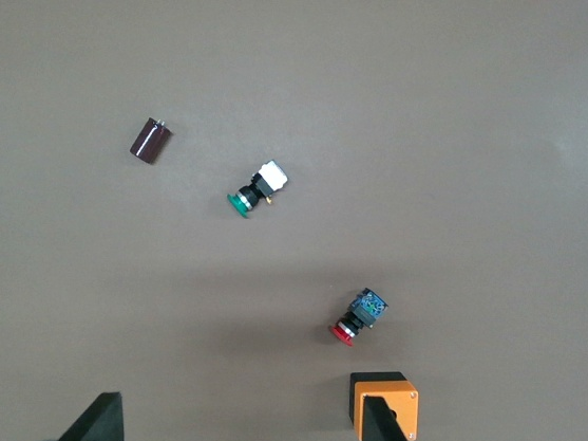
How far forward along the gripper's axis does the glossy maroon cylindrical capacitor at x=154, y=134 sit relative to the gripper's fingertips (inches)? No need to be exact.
About 15 inches along the axis.
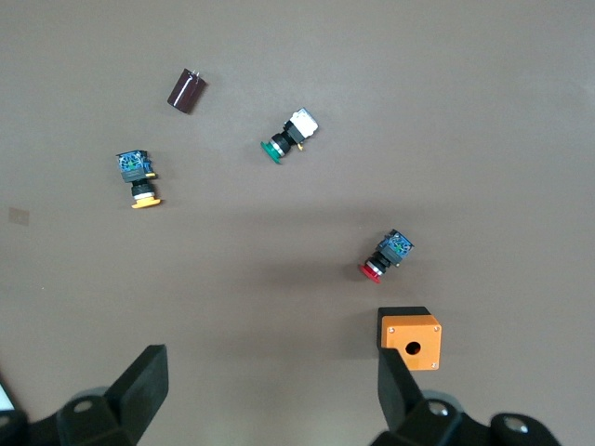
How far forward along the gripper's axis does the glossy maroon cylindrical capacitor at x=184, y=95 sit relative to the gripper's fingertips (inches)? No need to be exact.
About 13 inches along the axis.
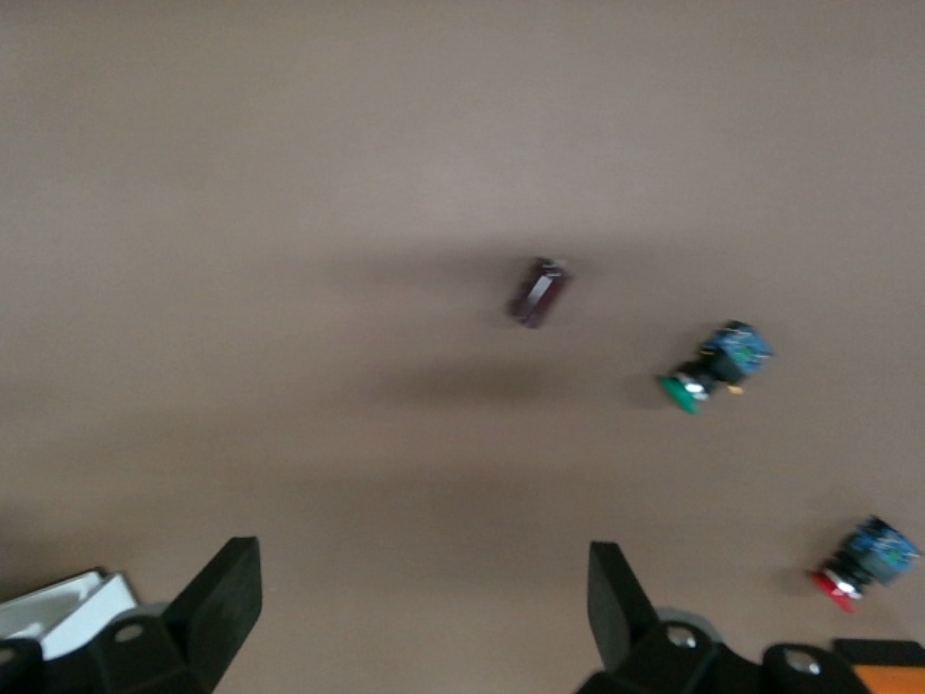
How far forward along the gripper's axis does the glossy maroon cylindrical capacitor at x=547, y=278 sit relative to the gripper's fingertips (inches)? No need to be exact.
About 11 inches along the axis.
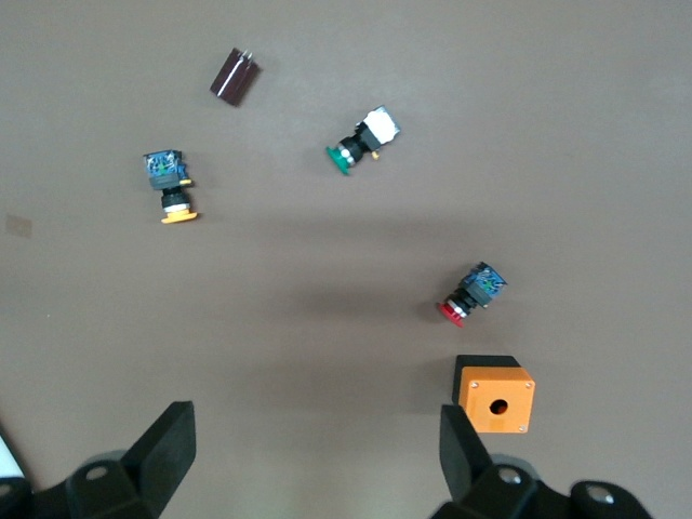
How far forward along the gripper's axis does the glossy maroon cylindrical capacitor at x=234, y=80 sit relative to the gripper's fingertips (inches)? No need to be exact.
About 12 inches along the axis.
